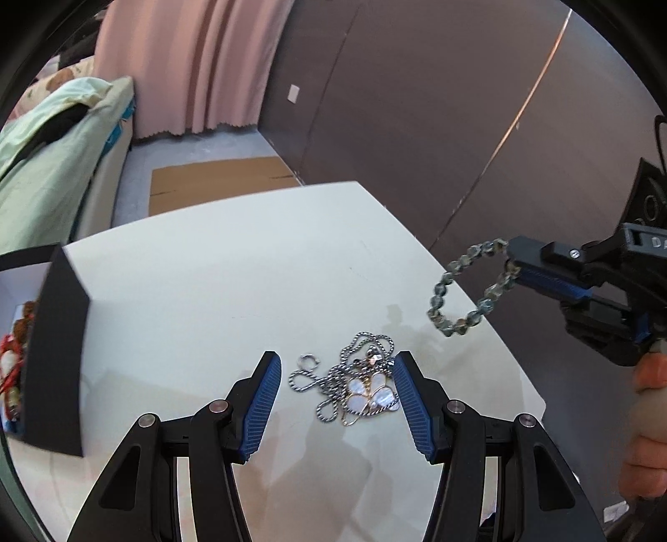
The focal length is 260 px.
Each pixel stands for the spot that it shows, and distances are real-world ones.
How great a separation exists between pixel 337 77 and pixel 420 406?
1.058 meters

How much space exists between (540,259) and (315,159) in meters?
1.035

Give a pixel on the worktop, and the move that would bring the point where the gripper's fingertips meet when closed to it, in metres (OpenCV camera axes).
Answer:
[249,267], offset (-0.066, -0.052, 0.059)

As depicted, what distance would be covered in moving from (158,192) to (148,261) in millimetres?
944

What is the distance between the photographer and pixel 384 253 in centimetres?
24.6

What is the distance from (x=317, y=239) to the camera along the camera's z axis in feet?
0.757

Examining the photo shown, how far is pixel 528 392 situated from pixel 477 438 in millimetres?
214

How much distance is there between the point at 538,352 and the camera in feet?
1.451

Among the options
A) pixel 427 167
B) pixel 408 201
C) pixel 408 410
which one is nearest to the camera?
pixel 408 410

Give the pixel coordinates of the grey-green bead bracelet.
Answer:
(467, 288)

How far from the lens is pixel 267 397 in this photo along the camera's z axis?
88 mm

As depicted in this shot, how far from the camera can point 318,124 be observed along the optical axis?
0.887 meters

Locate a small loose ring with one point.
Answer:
[307,362]

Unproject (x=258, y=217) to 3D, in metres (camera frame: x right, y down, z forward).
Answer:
(-0.072, -0.067, 0.224)

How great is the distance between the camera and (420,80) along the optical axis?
1.611ft

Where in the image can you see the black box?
(58, 350)

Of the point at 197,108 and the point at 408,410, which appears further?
the point at 197,108

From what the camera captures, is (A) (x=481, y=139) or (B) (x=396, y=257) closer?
(B) (x=396, y=257)

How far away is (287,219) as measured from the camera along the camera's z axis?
234 millimetres

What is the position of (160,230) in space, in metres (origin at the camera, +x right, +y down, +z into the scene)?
(-0.153, -0.052, 0.181)

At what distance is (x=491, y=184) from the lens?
459 millimetres
